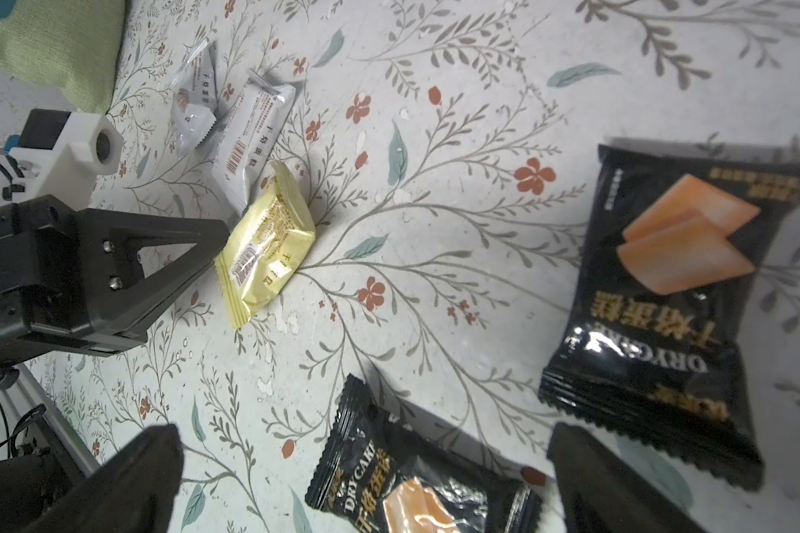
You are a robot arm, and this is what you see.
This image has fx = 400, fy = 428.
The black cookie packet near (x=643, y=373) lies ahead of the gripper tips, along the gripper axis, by 2.2 centimetres.
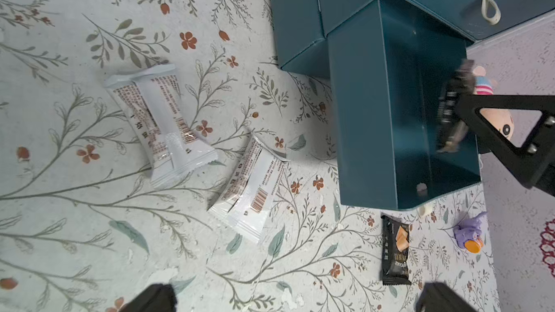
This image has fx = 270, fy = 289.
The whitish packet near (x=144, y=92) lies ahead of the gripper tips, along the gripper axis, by 14.0 centimetres.
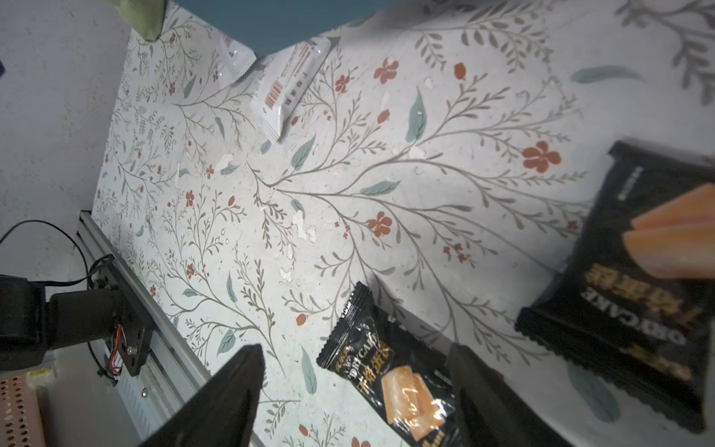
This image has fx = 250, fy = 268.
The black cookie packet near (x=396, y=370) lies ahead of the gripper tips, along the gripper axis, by 2.1 centimetres.
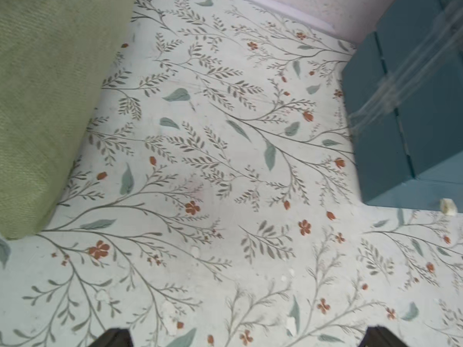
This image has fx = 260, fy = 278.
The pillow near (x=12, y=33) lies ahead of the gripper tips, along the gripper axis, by 10.8 centimetres.
